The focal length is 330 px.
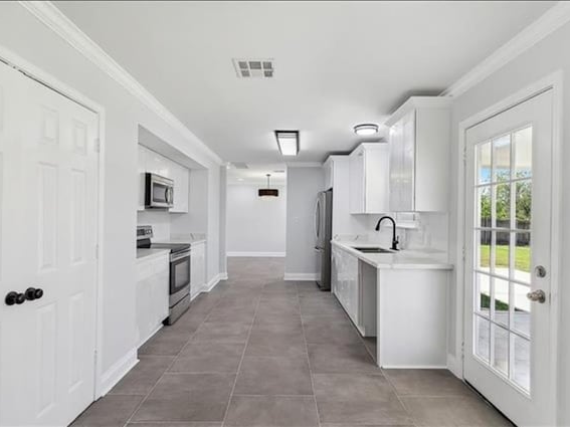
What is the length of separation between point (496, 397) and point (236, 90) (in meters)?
3.10

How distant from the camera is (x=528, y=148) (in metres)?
2.06

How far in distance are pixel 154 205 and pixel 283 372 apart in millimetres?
2554

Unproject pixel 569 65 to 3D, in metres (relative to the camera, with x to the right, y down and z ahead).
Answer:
(1.48, -0.77, 1.75)

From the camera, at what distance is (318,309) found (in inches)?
189

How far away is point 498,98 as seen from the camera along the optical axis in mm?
2334

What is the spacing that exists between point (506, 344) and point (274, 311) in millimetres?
2977

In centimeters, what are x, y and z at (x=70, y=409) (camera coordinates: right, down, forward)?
(-135, 123, 210)

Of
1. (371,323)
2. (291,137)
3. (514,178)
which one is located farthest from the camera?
(291,137)

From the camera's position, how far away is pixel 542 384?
6.21 feet

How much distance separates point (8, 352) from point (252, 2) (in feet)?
7.03

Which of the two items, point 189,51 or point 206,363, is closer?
point 189,51

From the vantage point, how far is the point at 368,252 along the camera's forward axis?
13.6 feet

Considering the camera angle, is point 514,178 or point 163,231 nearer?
point 514,178

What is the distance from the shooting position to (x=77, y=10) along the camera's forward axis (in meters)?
1.84

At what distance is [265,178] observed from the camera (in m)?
10.1

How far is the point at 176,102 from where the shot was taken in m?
3.33

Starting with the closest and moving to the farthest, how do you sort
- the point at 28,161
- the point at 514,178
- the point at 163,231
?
the point at 28,161
the point at 514,178
the point at 163,231

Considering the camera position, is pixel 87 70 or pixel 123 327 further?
pixel 123 327

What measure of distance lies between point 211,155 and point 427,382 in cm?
480

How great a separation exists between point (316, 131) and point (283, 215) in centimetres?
713

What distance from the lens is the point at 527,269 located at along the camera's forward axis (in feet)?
6.72

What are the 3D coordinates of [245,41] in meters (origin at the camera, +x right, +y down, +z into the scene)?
(-0.25, -1.11, 2.16)
